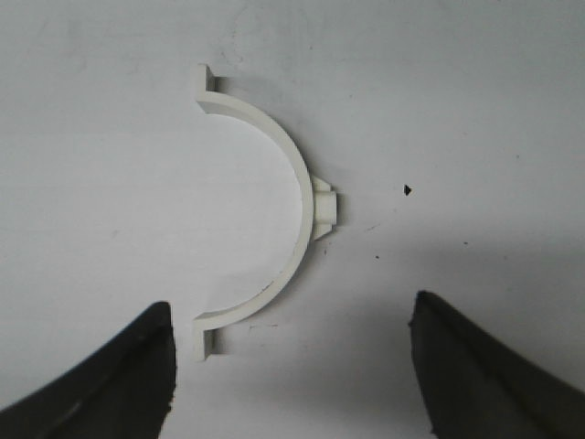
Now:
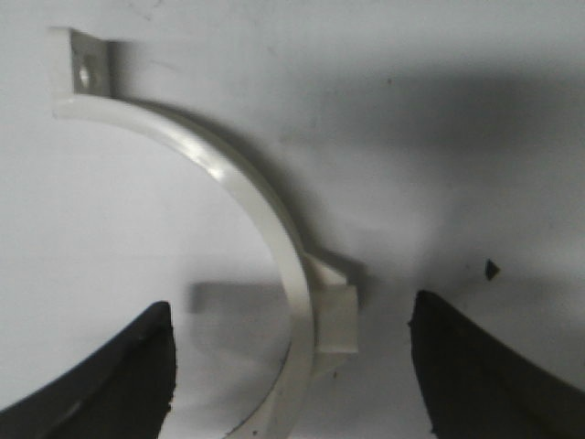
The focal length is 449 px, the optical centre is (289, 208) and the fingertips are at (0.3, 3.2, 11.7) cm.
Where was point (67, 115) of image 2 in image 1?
[202, 100]
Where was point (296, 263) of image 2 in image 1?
[306, 172]
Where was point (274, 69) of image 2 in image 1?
[295, 90]
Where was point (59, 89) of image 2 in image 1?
[200, 89]
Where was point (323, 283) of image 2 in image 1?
[318, 189]
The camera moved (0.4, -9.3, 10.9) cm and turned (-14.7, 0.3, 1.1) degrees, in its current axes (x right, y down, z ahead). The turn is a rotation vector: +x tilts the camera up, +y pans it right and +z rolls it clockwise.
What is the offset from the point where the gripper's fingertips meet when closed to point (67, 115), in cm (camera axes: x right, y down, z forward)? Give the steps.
Same point in image 1: (202, 100)
Lens distortion: small
Corrected for the turn = (202, 100) rotated by (14.7, -0.3, -1.1) degrees = (187, -31)
Disparity in y = -31 - 115 = -146 px
Pixels from centre = -31 - 208 = -239 px
Depth = (focal length * move down - pixels from centre * move ahead) / disparity = (449 * (-9.3) - (-239) * 10.9) / (-146) = (-4175.7 - (-2605.1)) / (-146) = -1570.6 / (-146) = 10.8 cm
Right of the camera = (x - centre x) * depth / focal length = (67 - 289) * 10.8 / 449 = -5.3 cm
Down from the camera = (y - centre y) * depth / focal length = (115 - 208) * 10.8 / 449 = -2.2 cm
From the fingertips = (right, down, depth) - fingertips = (-5.3, -2.2, 10.8) - (0.3, 3.2, 11.7) = (-5.6, -5.4, -0.9) cm
Between the fingers? no
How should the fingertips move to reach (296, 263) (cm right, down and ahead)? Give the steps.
Same point in image 1: (306, 172)
Lens distortion: small
Corrected for the turn = (306, 172) rotated by (14.7, -0.3, -1.1) degrees = (303, 51)
Disparity in y = 51 - 263 = -212 px
Pixels from centre = 51 - 208 = -157 px
Depth = (focal length * move down - pixels from centre * move ahead) / disparity = (449 * (-9.3) - (-157) * 10.9) / (-212) = (-4175.7 - (-1711.3)) / (-212) = -2464.4 / (-212) = 11.6 cm
Right of the camera = (x - centre x) * depth / focal length = (296 - 289) * 11.6 / 449 = 0.2 cm
Down from the camera = (y - centre y) * depth / focal length = (263 - 208) * 11.6 / 449 = 1.4 cm
From the fingertips = (right, down, depth) - fingertips = (0.2, 1.4, 11.6) - (0.3, 3.2, 11.7) = (-0.1, -1.8, -0.1) cm
Between the fingers? maybe
